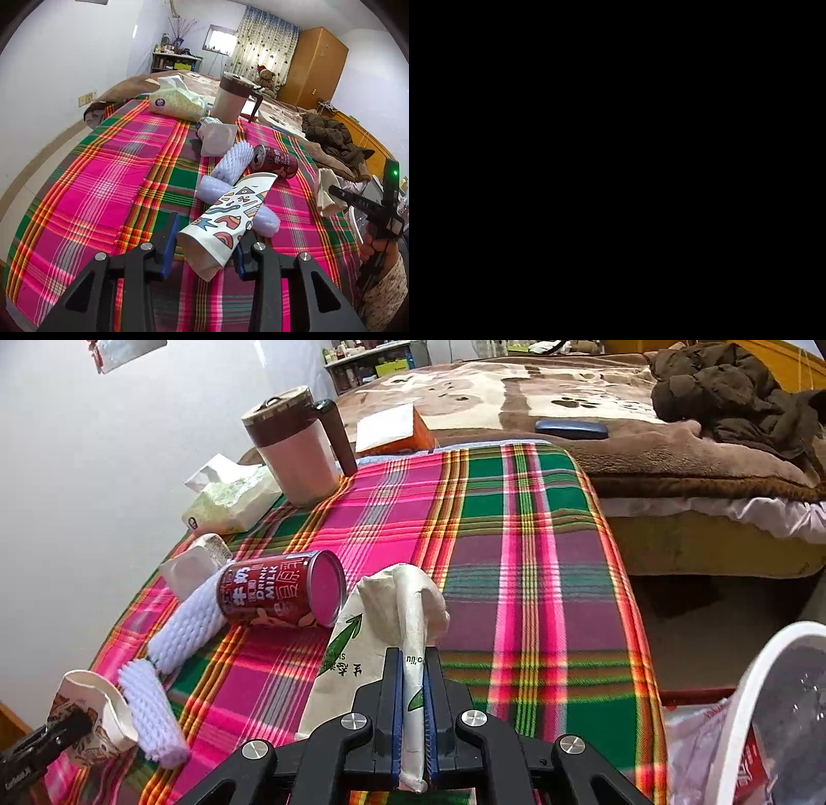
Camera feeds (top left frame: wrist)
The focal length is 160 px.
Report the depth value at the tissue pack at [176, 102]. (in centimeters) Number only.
33.1

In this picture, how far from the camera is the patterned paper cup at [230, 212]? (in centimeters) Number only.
10.1

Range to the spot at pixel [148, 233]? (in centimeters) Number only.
14.7

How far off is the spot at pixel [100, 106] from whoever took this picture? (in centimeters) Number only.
53.4

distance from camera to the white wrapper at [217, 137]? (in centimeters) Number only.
25.4

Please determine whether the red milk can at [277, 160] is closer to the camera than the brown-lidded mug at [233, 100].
yes

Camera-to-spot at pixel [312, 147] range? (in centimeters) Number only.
66.7

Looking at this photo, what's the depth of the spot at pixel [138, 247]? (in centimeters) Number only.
7.4

